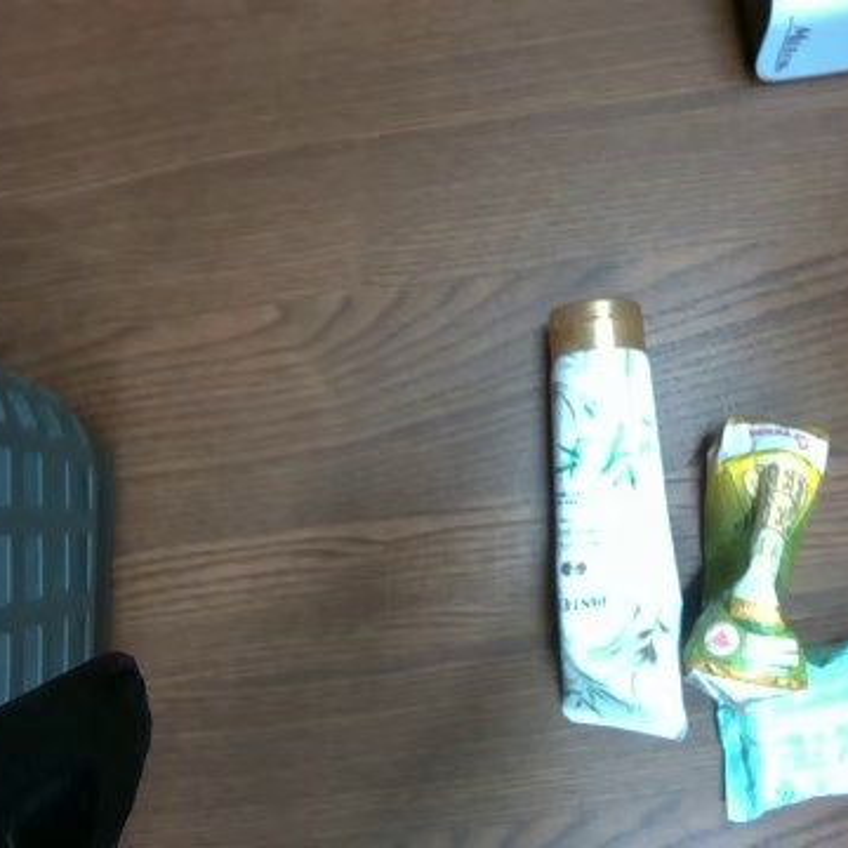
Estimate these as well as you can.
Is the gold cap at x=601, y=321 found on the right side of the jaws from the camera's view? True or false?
True
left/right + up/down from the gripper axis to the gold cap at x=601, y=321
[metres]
Right by 0.03 metres; down by 0.05 metres
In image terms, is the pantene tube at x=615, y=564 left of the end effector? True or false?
False
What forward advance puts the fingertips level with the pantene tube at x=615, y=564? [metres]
0.22 metres
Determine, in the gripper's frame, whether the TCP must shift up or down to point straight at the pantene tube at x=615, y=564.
Down
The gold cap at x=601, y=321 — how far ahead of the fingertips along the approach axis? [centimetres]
29 centimetres
